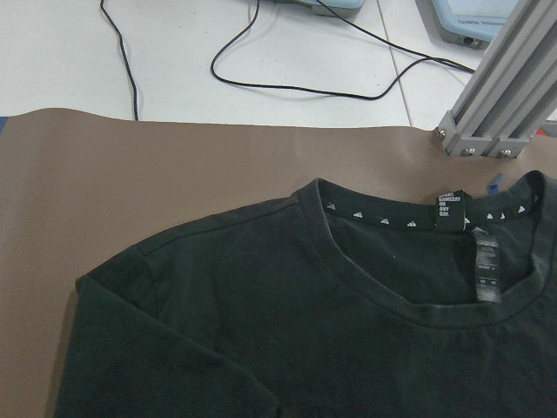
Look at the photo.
farther item, the spot at pixel (228, 127) vs the spot at pixel (50, 239) = The spot at pixel (228, 127)
the spot at pixel (535, 24) camera distance = 0.24 meters
direct distance the spot at pixel (232, 382)–the spot at pixel (50, 239) = 0.16 meters
the spot at pixel (52, 180) z-depth = 0.30 meters
Distance (the spot at pixel (228, 127), the spot at pixel (535, 24)) = 0.23 meters
